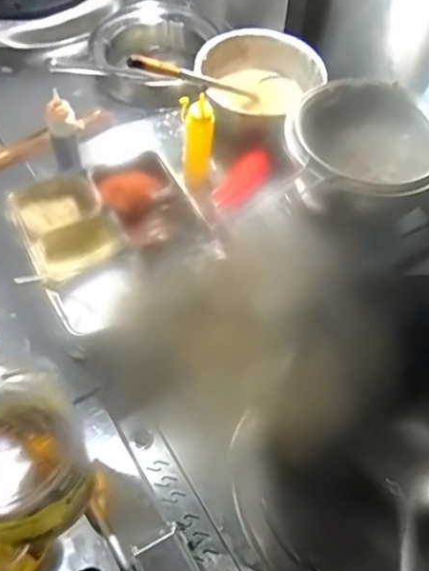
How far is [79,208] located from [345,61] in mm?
696

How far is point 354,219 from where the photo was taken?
1.014 meters

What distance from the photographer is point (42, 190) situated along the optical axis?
1.051 meters

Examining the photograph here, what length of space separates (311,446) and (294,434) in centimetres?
3.4

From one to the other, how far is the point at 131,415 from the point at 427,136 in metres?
0.659

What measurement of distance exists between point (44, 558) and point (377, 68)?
142.0cm

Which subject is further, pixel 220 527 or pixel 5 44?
pixel 5 44

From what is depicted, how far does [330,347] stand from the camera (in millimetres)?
824

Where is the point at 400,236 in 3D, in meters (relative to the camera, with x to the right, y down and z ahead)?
(0.331, -0.085, 1.013)

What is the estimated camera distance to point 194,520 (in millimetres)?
776

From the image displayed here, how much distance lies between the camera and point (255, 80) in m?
1.170

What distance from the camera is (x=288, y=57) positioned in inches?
45.24

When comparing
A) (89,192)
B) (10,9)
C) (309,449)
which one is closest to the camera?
(309,449)

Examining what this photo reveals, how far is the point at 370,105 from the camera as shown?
0.996 m

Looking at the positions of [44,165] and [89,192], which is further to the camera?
[44,165]

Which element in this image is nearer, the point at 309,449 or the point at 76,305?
the point at 309,449

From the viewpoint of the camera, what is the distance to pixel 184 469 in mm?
818

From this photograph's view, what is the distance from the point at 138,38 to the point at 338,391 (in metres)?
0.968

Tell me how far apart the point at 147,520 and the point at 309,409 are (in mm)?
301

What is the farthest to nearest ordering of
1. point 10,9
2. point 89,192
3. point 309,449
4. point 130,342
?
point 10,9, point 89,192, point 130,342, point 309,449

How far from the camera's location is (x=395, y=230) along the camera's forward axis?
1.005m

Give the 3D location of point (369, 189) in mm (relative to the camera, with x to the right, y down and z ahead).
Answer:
(246, -150, 908)

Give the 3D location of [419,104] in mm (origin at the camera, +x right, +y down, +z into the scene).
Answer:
(359, -315, 1012)
